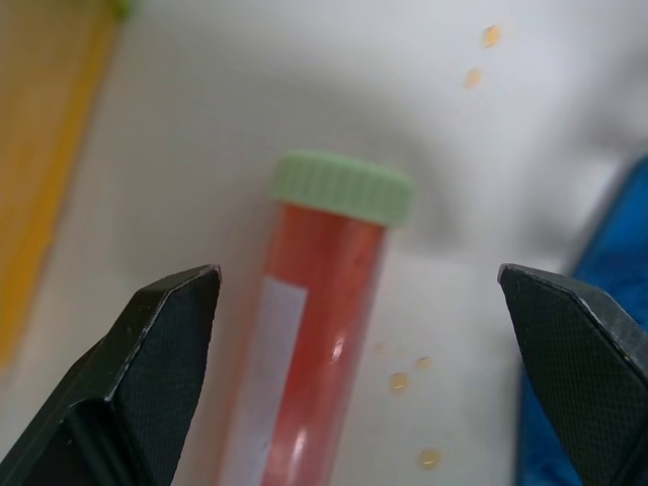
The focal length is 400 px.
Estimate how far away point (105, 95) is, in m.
0.112
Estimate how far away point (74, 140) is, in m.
0.111
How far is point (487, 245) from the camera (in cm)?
12.3
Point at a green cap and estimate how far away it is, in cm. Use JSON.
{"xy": [322, 181], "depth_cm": 9.5}
